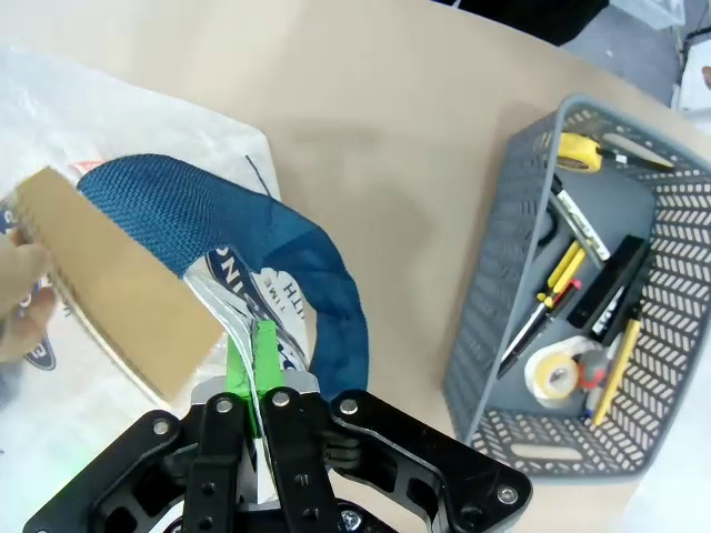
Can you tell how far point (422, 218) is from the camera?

29.8 cm

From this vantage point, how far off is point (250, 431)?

10.0 cm

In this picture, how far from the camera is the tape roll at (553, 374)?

32.8 cm

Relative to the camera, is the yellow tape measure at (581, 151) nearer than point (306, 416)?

nope

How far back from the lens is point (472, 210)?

30.0 cm

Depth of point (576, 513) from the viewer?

34.8 cm

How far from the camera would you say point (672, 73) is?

93.9 cm

